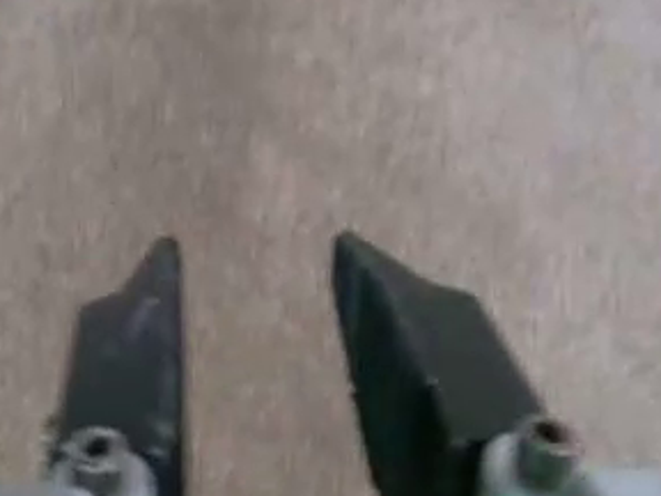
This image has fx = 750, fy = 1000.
Which is the more faraway one, point (x=216, y=357) or point (x=600, y=207)?
a) point (x=600, y=207) b) point (x=216, y=357)
Answer: a)
How far from the camera would you say point (x=607, y=53) is?
a) 24.3 centimetres b) 47.9 centimetres
Answer: b)
how far apart point (x=600, y=207) and point (x=216, y=357)
a) 21.8 centimetres b) 6.1 centimetres c) 11.5 centimetres
Answer: a)
How far does point (x=145, y=136) sit from point (x=193, y=175)?
a) 5.4 centimetres b) 3.2 centimetres c) 1.1 centimetres d) 1.9 centimetres
Answer: b)
In the actual world, point (x=613, y=230) is how far from point (x=607, y=53)?
a) 5.2 centimetres b) 9.0 centimetres
Answer: b)
